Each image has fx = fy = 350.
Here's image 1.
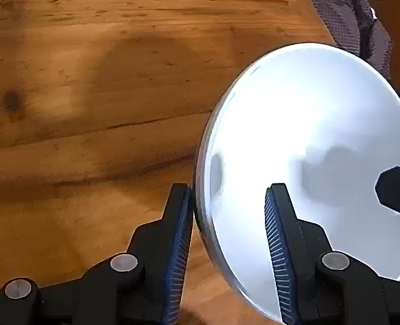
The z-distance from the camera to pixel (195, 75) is twenty-seven centimetres.
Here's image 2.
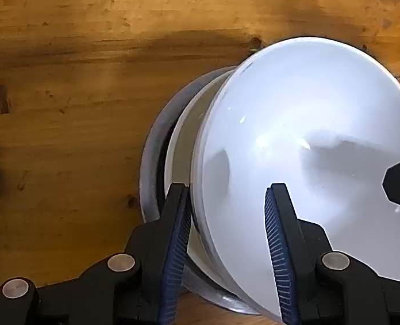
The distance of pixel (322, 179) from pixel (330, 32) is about sixteen centimetres.
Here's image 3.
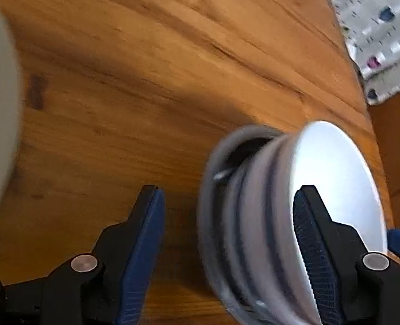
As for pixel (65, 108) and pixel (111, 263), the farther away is pixel (65, 108).
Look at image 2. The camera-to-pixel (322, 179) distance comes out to sixteen centimetres.
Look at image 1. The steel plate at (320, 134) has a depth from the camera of sixteen centimetres.
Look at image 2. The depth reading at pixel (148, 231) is ten centimetres.
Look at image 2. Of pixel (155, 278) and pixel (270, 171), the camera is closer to pixel (155, 278).
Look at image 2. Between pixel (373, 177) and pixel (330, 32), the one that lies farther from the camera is pixel (330, 32).
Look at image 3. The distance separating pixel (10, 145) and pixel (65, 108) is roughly six centimetres.
